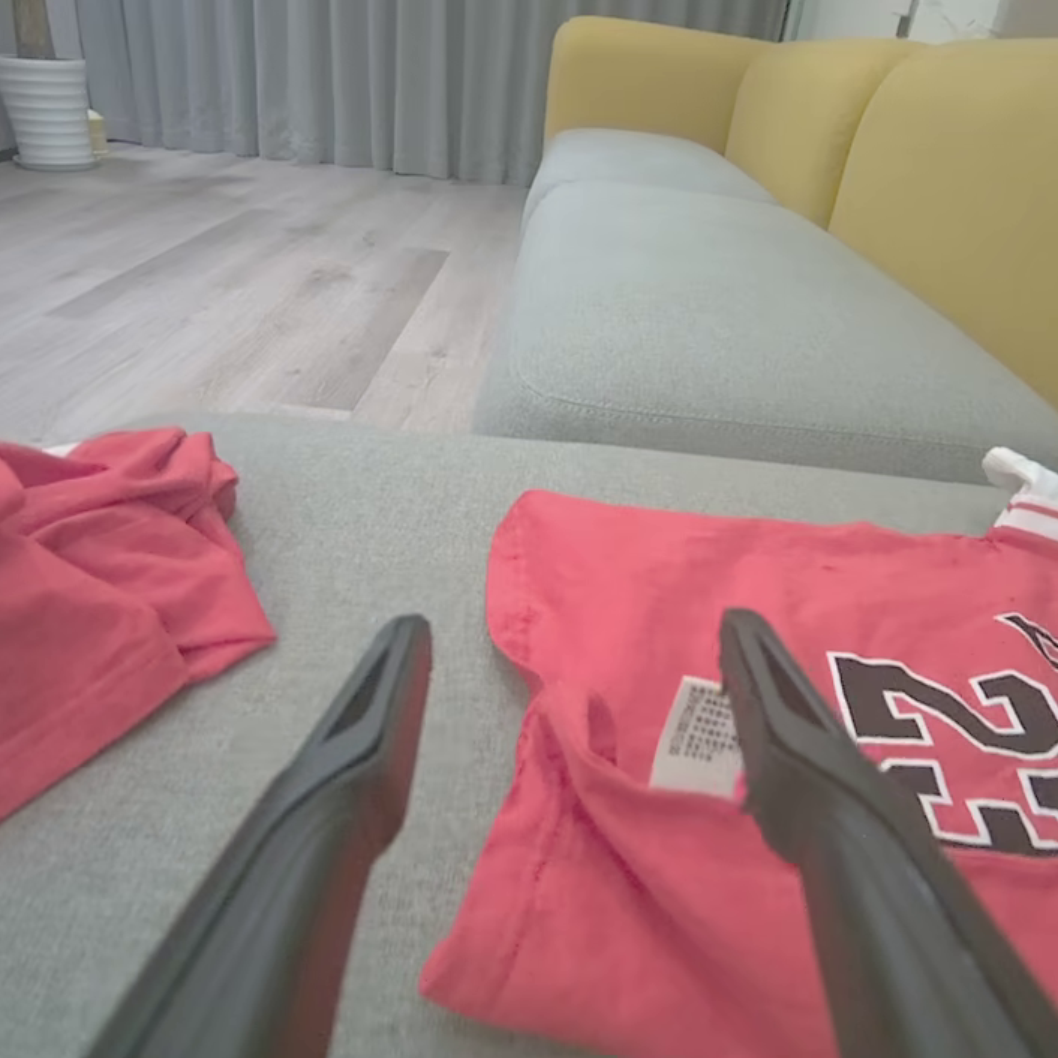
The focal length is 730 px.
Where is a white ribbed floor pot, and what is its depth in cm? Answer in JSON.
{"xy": [39, 84], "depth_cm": 257.3}
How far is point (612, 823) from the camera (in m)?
0.190
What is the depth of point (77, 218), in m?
2.164
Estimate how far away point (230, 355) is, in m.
1.446
